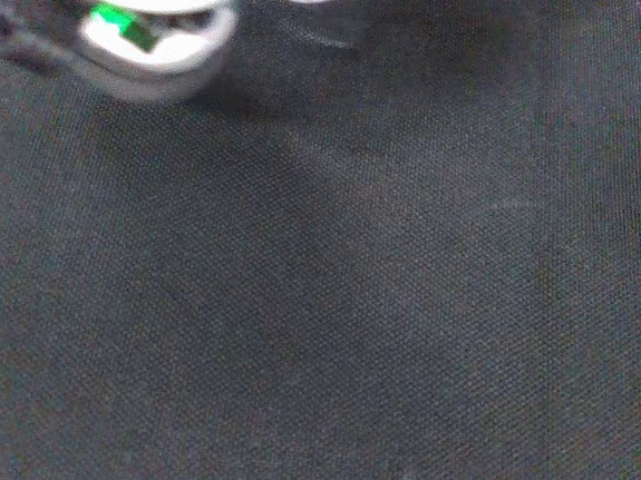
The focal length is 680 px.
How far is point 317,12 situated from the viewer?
14.4 cm

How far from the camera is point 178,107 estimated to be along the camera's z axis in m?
0.133

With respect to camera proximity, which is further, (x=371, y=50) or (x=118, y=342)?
(x=371, y=50)

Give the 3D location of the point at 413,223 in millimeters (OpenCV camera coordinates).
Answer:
(18, -3, 129)

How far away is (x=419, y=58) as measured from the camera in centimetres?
14.3

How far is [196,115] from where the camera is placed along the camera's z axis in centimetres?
13.3

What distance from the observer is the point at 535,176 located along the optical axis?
5.33 inches

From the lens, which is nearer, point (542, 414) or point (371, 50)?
point (542, 414)

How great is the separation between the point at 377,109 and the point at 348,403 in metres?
0.059

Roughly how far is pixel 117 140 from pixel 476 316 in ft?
0.246

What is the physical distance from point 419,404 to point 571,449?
0.087 feet

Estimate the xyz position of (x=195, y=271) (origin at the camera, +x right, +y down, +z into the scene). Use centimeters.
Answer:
(-2.2, 0.6, 12.2)

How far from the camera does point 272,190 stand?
12.9 centimetres

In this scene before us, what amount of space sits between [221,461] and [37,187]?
0.060 meters

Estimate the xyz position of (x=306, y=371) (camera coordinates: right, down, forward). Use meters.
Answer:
(-0.003, 0.023, 0.118)

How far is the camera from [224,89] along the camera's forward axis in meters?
0.136

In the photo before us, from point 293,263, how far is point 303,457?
0.034 meters

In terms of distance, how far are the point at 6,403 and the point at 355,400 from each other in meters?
0.058

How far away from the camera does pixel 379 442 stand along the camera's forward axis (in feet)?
0.376

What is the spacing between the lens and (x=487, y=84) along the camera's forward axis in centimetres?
14.2

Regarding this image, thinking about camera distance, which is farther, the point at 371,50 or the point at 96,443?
the point at 371,50
